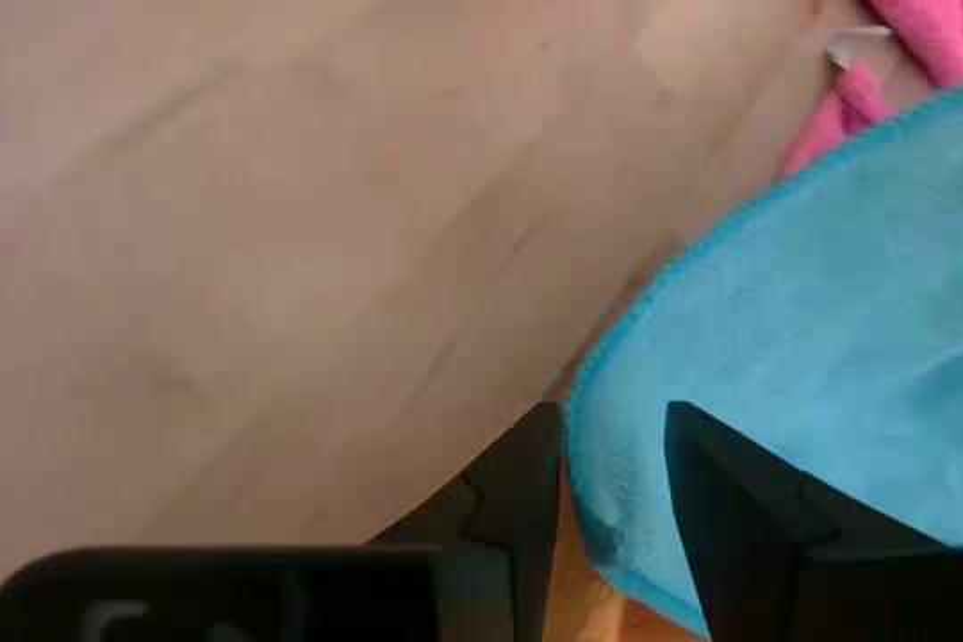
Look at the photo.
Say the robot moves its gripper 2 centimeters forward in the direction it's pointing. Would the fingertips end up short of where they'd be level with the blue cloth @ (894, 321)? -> Yes.
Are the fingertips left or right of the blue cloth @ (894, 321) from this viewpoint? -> left
